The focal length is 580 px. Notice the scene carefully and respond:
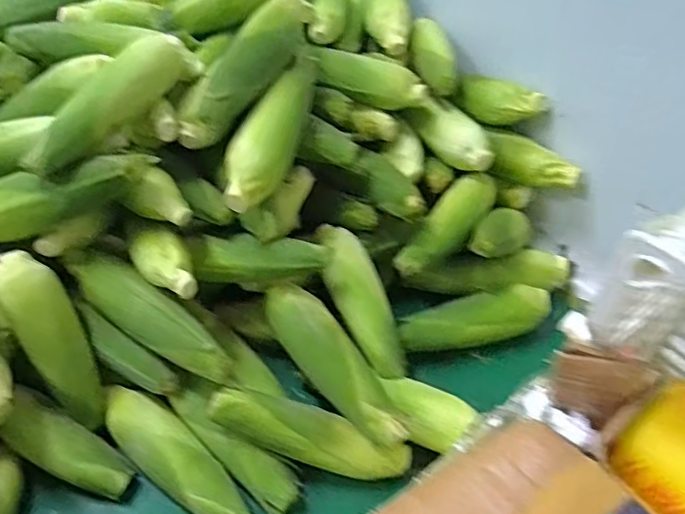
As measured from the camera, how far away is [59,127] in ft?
1.886

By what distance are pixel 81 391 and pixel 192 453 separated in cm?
14.5

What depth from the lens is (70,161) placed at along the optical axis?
1.923 feet

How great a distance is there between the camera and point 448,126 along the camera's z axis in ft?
2.699

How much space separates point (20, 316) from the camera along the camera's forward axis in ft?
1.966

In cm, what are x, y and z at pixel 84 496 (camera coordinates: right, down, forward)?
(-29.8, 27.7, 64.6)

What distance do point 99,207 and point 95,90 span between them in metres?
0.127

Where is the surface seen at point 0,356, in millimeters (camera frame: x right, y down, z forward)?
(-369, 107, 597)

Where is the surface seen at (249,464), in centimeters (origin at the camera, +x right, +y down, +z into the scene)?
(-10.3, 22.9, 63.0)

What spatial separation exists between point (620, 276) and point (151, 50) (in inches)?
20.67

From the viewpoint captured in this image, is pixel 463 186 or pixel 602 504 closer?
pixel 602 504

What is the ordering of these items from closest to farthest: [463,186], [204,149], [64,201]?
[64,201], [204,149], [463,186]

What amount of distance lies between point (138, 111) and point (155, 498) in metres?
0.440

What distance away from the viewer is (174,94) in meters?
0.711

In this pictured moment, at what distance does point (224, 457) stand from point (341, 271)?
256 mm

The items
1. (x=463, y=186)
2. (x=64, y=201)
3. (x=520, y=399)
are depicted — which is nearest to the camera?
(x=520, y=399)

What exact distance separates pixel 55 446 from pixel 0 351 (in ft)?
0.391

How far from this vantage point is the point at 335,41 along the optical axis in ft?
2.761

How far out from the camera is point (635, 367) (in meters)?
0.390

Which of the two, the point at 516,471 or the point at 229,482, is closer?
the point at 516,471

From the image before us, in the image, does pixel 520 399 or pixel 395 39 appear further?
pixel 395 39

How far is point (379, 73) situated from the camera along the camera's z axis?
77.4cm

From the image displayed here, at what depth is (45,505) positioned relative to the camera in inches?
24.75
